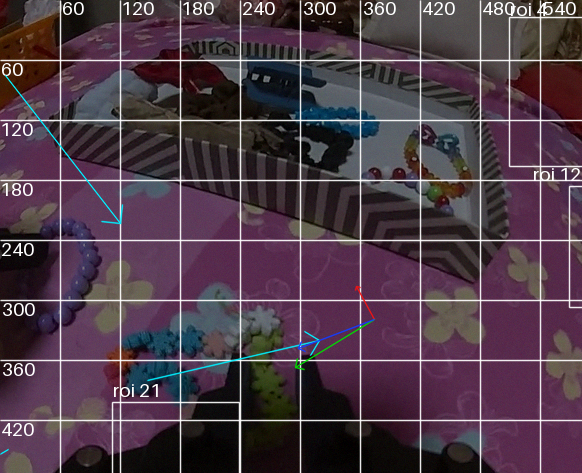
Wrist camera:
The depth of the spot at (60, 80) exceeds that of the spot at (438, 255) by 25.2cm.
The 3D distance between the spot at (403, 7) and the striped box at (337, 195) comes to 81.6cm.
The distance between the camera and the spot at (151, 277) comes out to 15.2cm.
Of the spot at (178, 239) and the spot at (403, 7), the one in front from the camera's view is the spot at (178, 239).
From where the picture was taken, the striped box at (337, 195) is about 16.0cm away.
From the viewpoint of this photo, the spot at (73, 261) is 15.6cm away.
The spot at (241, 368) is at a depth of 10.3cm.
